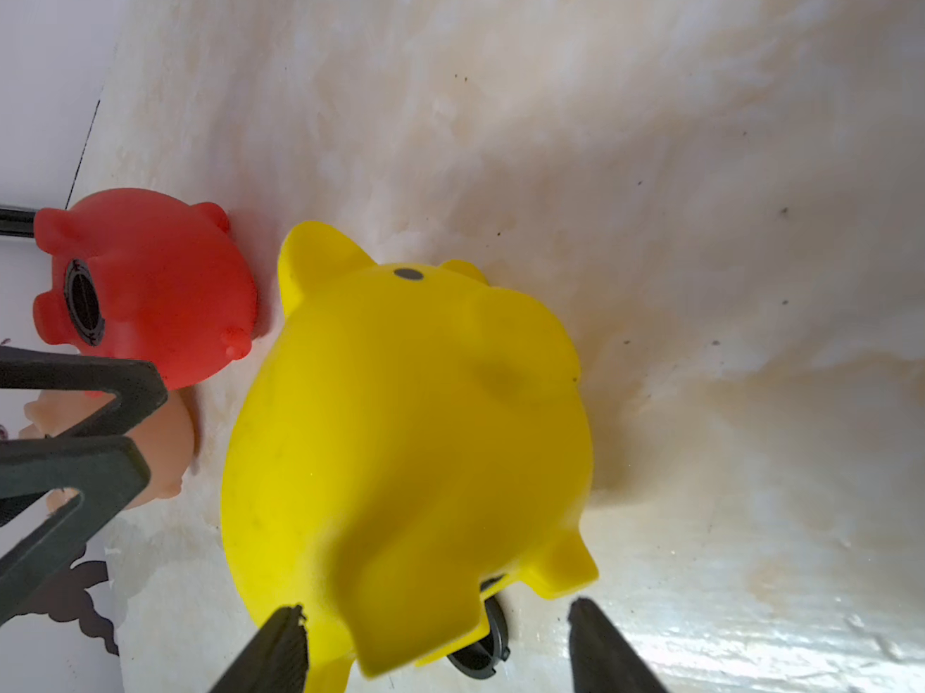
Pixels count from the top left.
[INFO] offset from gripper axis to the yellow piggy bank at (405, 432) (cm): 1 left / 3 up
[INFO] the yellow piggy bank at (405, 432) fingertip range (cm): 4
